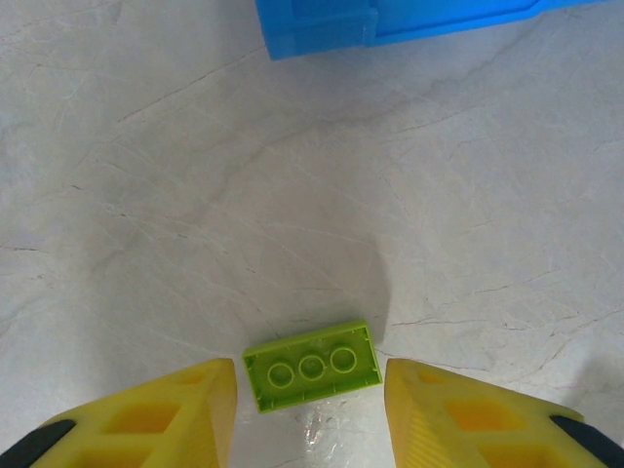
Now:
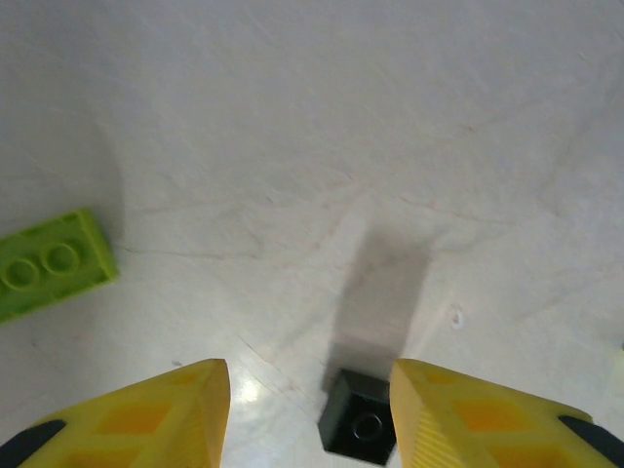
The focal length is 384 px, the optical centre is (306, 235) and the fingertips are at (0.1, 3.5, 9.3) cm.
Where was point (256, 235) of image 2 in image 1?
[490, 353]
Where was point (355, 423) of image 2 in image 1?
out of view
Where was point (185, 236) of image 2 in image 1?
[431, 347]
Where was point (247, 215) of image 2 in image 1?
[484, 336]
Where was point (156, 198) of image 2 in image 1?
[413, 314]
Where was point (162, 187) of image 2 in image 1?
[420, 306]
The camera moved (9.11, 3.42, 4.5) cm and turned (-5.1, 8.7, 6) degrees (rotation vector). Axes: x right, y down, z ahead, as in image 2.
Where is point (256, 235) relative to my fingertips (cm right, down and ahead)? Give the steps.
Match in image 1: (490, 353)
Lens distortion: small
Without the rotation = (490, 353) rotated by (5.1, -8.7, -6) degrees = (428, 296)
Disparity in x = 428 − 256 = 172 px
Pixels from centre = 428 − 306 = 122 px
Depth = (focal length × move right − pixels from centre × move ahead) ÷ disparity = (384 × 9.11 − 122 × 4.5) ÷ 172 = (3498.24 − 549) ÷ 172 = 2949.24 ÷ 172 = 17.1 cm
Right of the camera = (x − centre x) × depth ÷ focal length = (256 − 306) × 17.1 ÷ 384 = -2.2 cm
Down from the camera = (y − centre y) × depth ÷ focal length = (235 − 235) × 17.1 ÷ 384 = 0.0 cm
Offset = (right, down, depth) − fingertips = (-2.2, 0.0, 17.1) − (0.1, 3.5, 9.3) = (-2.3, -3.5, 7.8) cm
If I closed now, would that point be between the fingertips? no
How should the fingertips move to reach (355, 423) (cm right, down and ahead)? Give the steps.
Match in image 1: out of view, so can't triangulate
Depth by eye ≈ 16.8 cm
Right of the camera = (x − centre x) × depth ÷ focal length = (355 − 306) × 16.8 ÷ 384 = 2.1 cm
Down from the camera = (y − centre y) × depth ÷ focal length = (423 − 235) × 16.8 ÷ 384 = 8.2 cm
Offset = (right, down, depth) − fingertips = (2.1, 8.2, 16.8) − (0.1, 3.5, 9.3) = (2.0, 4.7, 7.5) cm
If I closed now, would that point be between the fingertips? no
